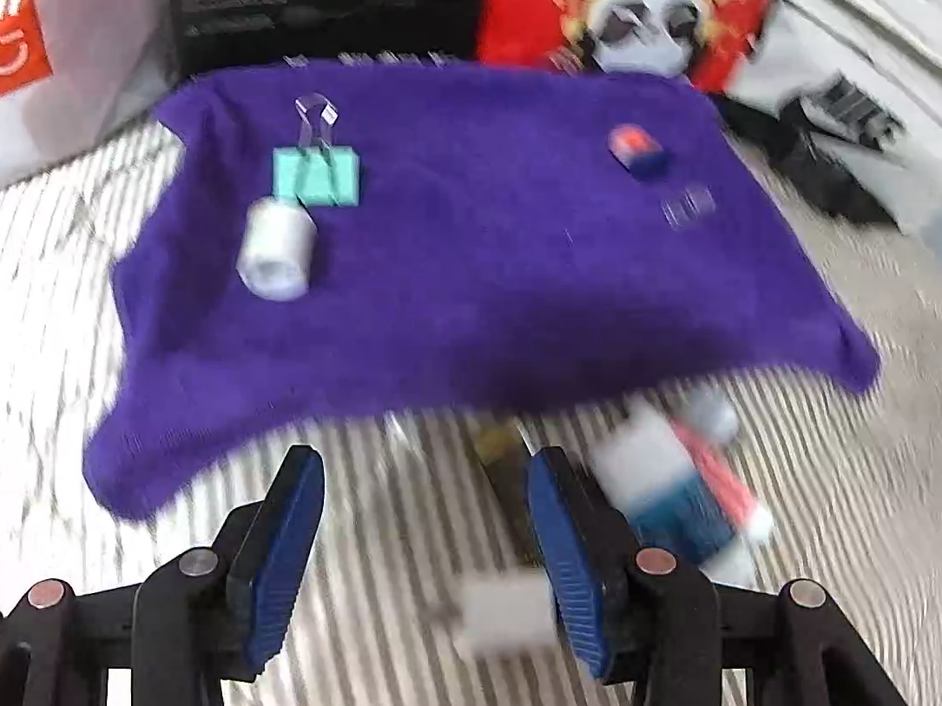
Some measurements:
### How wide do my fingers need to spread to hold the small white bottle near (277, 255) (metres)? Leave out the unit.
0.031

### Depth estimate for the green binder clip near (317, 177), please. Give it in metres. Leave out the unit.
0.258

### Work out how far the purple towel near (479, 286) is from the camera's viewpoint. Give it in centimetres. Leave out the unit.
24.5

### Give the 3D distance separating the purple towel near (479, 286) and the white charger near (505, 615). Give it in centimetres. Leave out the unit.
14.6

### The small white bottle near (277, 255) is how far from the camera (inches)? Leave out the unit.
8.3

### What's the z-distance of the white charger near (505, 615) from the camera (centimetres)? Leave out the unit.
14.6

